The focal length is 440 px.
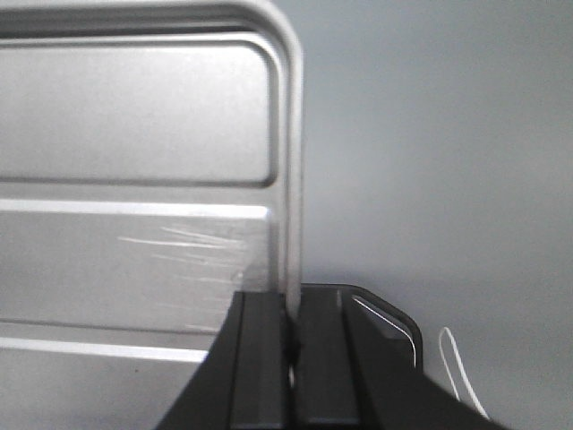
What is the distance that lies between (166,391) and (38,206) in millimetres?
71

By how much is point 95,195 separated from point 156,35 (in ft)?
0.17

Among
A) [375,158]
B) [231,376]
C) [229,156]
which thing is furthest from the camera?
[375,158]

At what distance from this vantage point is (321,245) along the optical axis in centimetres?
104.1

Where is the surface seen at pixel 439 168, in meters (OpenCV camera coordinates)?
(0.319, -0.065, 0.928)

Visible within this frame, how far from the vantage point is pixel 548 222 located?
1.03 meters

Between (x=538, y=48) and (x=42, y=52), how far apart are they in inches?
46.55

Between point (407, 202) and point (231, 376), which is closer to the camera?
point (231, 376)

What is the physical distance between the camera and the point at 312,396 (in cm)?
8.1

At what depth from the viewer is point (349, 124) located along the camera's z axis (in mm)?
963

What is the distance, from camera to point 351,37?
0.98 metres

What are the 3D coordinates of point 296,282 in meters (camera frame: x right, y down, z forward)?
(0.003, 0.023, 0.126)

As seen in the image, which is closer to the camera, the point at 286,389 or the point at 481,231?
the point at 286,389

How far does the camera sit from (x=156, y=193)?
5.29 inches

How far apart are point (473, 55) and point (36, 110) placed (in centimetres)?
96.4

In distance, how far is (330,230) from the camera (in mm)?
1043

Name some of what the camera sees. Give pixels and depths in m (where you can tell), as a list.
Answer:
- thin white cable (461,370)
- tray (135,161): 0.133 m

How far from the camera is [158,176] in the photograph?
133 mm
